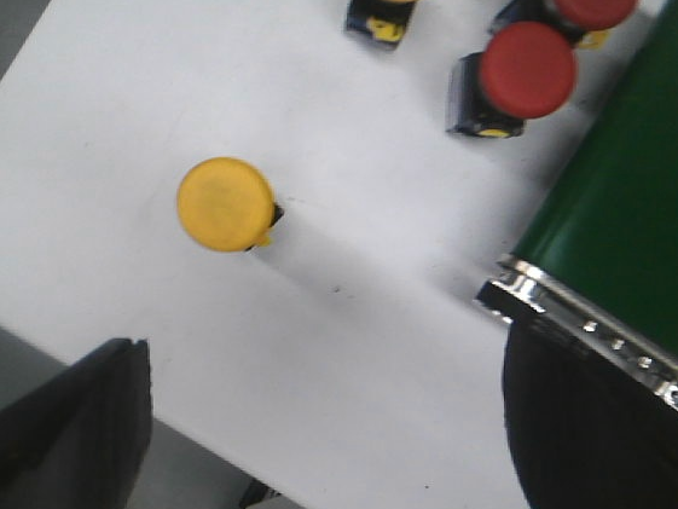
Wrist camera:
Q1. Let me know the depth of point <363, 232>. Use cm. Just the number.
A1. 31.1

Q2. Let me know the depth of point <123, 259>. Use cm. Just the number.
A2. 30.4

Q3. Let me know the depth of point <542, 230>. Use cm. Just the number.
A3. 24.8

Q4. Let me know the depth of point <387, 389>. Use cm. Just the number.
A4. 31.5

Q5. Let me know the depth of point <574, 351>. Use cm. Just the number.
A5. 9.8

Q6. Let me know the depth of point <560, 48>. Use cm. Just the number.
A6. 23.6

Q7. How far into the scene is point <546, 142>, counting from the camera (cm)? Just the number.
A7. 31.4

